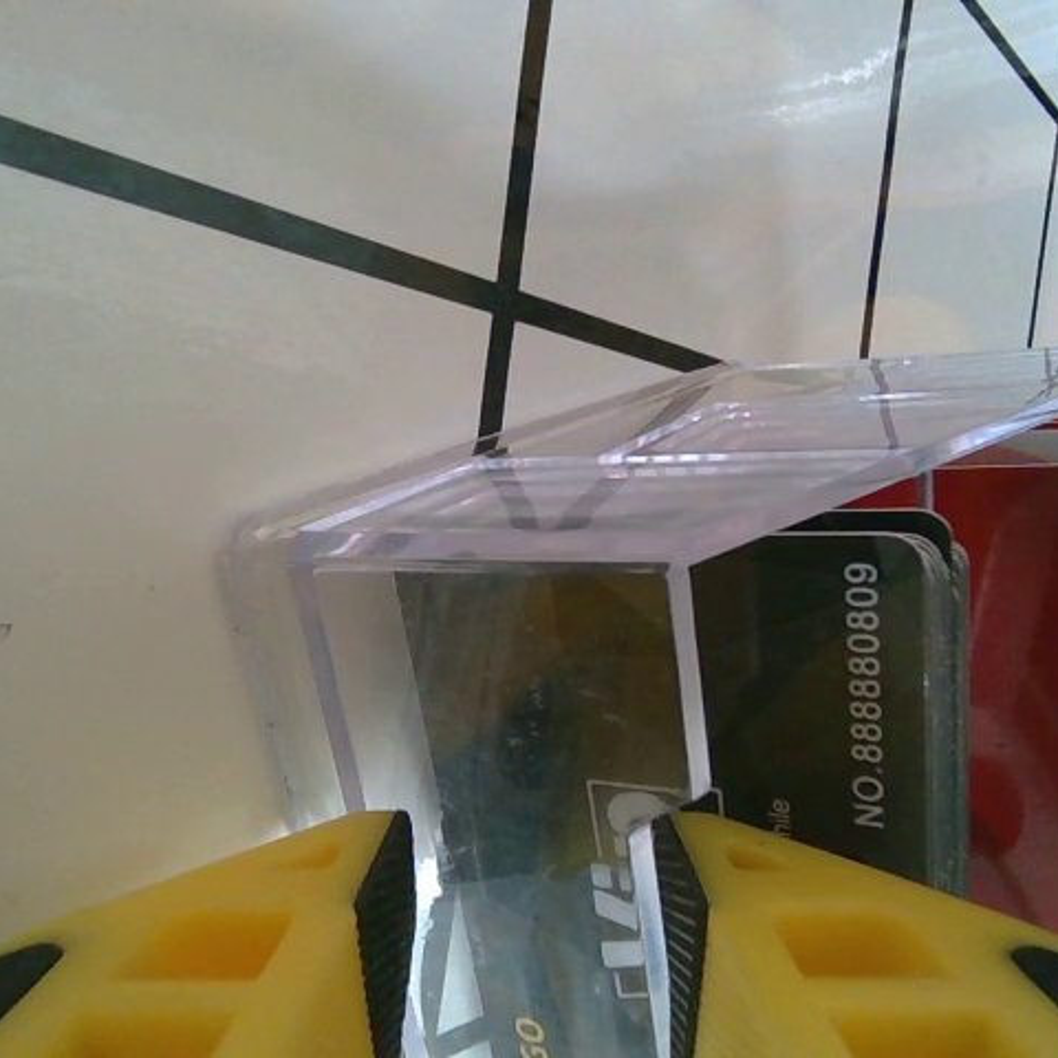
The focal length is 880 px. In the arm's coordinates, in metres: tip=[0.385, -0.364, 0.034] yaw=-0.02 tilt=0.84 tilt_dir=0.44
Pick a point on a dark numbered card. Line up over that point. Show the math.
Dark numbered card: pixel (856, 684)
Going straight down, the gripper lands at: (396, 784)
Error right in the image ≈ 0.014 m
Error up in the image ≈ 0.022 m
Image right, in the arm's axes = (cos(yaw), sin(yaw)) = (cos(-0.02), sin(-0.02)) = (1.000, -0.020)
Image up, in the arm's axes = (-sin(yaw), cos(yaw)) = (0.020, 1.000)
Move = error right × image right + error up × image up = 0.014 × (1.000, -0.020) + 0.022 × (0.020, 1.000) = (0.014, 0.022) m
Goal = tip + move = (0.385, -0.364) + (0.014, 0.022) = (0.399, -0.342) m
Length of the move = √(0.014² + 0.022²) = 0.026 m
Lined up before the move (within 0.02 m)? 0.026 ≥ 0.02, so no
